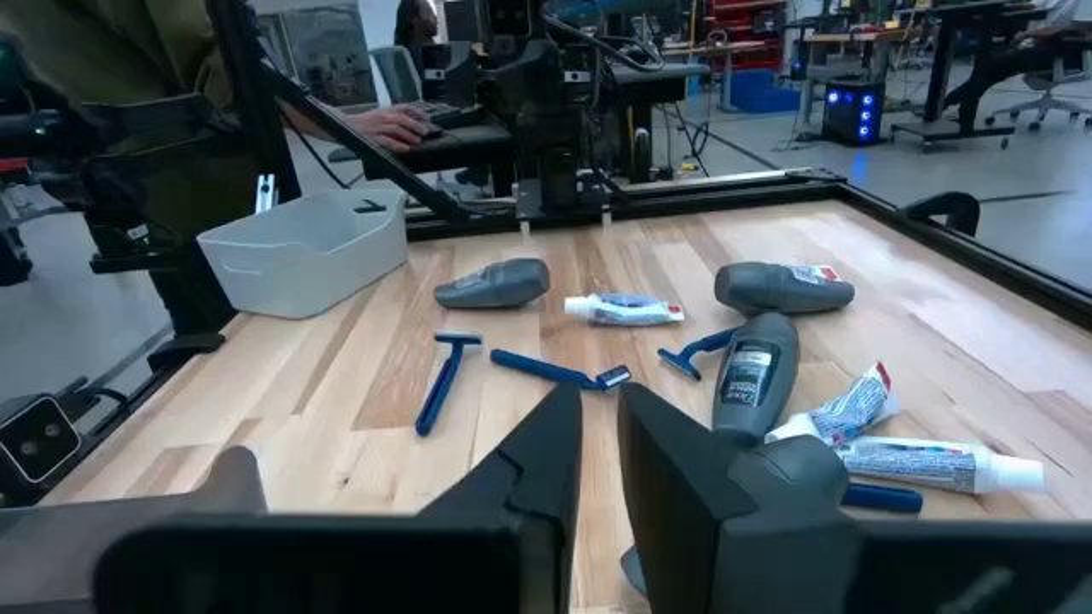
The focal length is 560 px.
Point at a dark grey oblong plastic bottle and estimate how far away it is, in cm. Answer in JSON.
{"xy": [760, 287], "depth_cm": 45.0}
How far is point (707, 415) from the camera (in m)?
0.362
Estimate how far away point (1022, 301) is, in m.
0.451
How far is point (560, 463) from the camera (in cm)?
7.2
